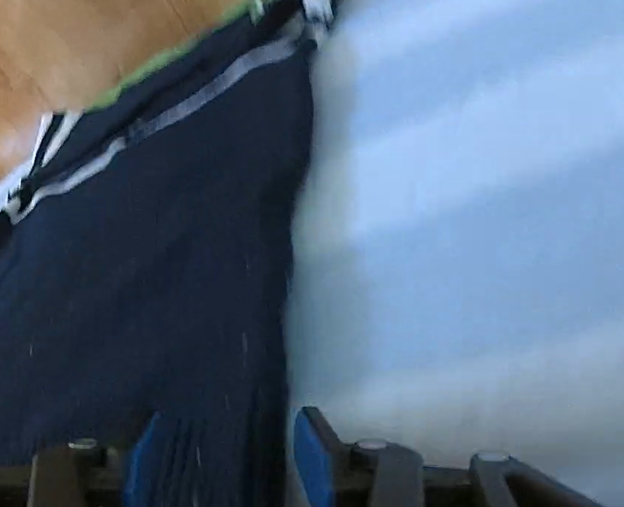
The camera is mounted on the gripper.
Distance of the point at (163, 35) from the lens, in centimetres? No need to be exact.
Roughly 56 cm
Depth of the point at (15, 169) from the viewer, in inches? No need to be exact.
Roughly 27 in
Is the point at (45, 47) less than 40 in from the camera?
Yes
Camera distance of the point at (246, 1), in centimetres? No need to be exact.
Roughly 52 cm
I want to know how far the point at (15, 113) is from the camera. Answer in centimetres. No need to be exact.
Roughly 63 cm
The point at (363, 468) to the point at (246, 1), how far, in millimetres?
Roughly 524 mm
